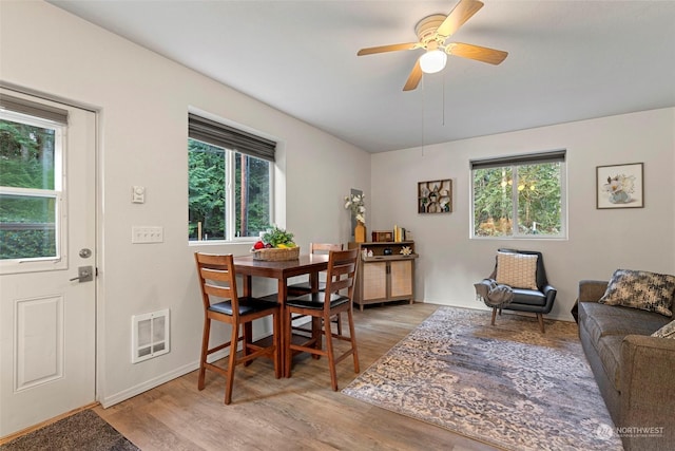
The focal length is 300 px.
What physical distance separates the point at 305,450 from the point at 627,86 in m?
3.87

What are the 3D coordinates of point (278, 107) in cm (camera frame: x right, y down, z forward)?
(-62, -125, 320)

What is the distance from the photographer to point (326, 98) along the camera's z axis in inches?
118

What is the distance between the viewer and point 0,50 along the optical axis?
1.56 meters

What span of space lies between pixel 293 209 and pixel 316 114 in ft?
3.64

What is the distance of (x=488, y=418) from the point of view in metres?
1.79

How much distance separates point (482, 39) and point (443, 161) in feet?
8.38

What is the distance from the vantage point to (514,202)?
4168mm

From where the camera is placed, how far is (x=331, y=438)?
1.63 meters

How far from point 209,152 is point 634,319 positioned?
3628mm

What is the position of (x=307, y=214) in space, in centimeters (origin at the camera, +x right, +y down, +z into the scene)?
(-37, -13, 371)

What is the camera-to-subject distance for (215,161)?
2.87 meters

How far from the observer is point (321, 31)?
1967 mm

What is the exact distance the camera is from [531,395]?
2.04 meters

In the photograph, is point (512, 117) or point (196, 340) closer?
point (196, 340)

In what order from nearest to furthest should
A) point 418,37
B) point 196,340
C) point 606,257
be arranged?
point 418,37, point 196,340, point 606,257

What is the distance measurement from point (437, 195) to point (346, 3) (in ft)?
10.8

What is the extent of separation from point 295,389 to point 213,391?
571 mm

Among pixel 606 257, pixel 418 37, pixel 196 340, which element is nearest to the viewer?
pixel 418 37

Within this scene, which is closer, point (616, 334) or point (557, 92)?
point (616, 334)

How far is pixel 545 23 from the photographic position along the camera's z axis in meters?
1.90

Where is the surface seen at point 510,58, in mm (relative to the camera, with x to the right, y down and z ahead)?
(1323, -1271, 2299)

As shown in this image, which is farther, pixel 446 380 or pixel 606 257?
pixel 606 257
